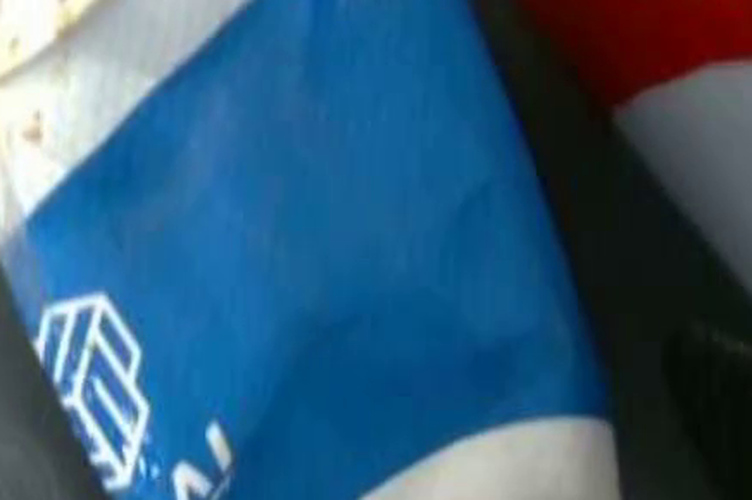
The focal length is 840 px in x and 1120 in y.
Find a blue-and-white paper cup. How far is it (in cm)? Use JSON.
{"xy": [300, 250], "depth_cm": 13.8}
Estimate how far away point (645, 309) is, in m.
0.175
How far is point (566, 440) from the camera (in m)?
0.112
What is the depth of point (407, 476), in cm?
11.1
